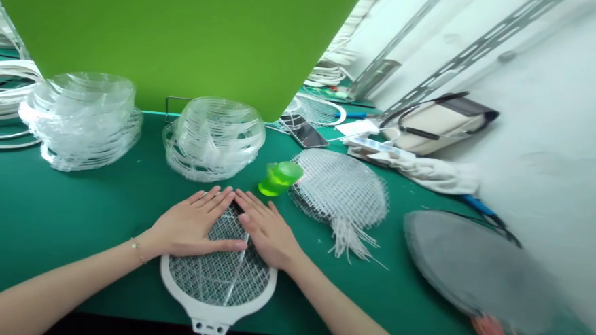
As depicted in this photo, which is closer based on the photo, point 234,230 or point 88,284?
point 88,284

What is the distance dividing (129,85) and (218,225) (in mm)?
401

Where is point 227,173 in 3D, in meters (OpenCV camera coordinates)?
(-0.127, 0.016, 0.401)

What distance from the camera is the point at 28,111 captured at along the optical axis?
0.600 ft

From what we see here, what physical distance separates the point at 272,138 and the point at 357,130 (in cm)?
26.1

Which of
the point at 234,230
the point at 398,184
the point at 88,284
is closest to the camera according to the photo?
the point at 88,284

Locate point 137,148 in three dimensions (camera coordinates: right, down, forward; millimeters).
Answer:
(-328, -52, 373)

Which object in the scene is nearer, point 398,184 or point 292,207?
point 292,207

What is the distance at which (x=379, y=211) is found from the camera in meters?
0.517

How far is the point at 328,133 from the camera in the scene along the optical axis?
0.706m

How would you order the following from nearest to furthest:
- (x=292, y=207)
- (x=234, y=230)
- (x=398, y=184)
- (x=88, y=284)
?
(x=88, y=284), (x=234, y=230), (x=292, y=207), (x=398, y=184)

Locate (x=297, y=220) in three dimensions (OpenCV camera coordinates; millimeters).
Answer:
(-4, 131, 449)

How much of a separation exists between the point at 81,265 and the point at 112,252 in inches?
1.43

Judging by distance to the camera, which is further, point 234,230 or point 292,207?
point 292,207

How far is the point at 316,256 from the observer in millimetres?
414

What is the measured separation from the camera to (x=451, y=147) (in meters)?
0.765

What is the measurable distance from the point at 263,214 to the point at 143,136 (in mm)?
343

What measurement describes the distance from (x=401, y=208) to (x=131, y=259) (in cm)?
53.6

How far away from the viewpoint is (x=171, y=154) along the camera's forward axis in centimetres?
37.5

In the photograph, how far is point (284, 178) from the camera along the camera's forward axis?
0.406m

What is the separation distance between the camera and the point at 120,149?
0.328 metres

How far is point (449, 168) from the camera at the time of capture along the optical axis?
0.714 m

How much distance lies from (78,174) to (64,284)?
0.260 metres
